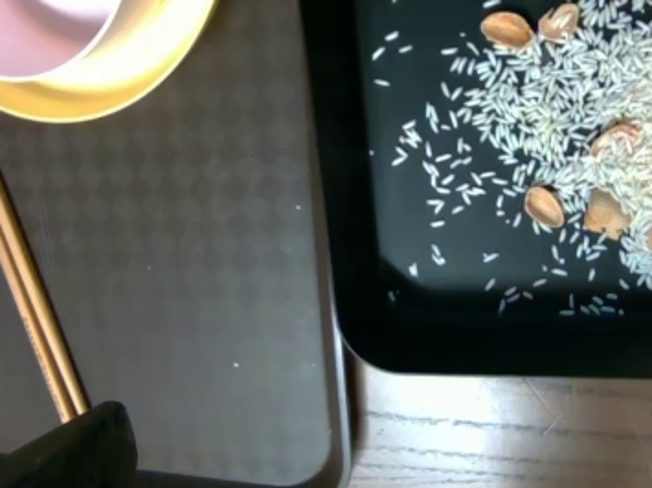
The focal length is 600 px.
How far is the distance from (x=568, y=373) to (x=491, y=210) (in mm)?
75

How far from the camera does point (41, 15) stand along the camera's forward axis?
0.925ft

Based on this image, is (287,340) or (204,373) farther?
(204,373)

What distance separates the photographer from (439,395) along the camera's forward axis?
287mm

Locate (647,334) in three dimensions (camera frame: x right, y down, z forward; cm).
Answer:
(13.4, 3.8, 23.6)

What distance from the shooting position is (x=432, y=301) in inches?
10.71

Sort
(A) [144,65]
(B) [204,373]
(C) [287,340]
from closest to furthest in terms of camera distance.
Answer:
(A) [144,65], (C) [287,340], (B) [204,373]

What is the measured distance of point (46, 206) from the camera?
32.5 cm

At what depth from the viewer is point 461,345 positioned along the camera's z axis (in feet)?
0.831

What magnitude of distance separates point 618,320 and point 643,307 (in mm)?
12

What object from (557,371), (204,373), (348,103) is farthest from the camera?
(204,373)

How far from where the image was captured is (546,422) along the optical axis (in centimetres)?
27.3

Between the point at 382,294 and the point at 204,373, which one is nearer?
the point at 382,294

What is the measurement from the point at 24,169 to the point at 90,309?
0.080 m

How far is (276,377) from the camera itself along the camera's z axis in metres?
0.309

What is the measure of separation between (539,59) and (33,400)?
0.334 m

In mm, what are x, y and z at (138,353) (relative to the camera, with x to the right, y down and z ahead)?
(-100, 59, 333)

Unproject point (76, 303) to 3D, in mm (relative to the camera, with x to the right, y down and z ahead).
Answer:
(-134, 32, 337)

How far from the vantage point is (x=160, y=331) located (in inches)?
12.77

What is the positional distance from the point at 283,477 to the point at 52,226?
7.15 inches

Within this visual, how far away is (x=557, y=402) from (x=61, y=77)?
0.906ft

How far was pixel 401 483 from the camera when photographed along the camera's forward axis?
0.307 meters

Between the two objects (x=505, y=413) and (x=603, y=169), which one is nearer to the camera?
(x=603, y=169)
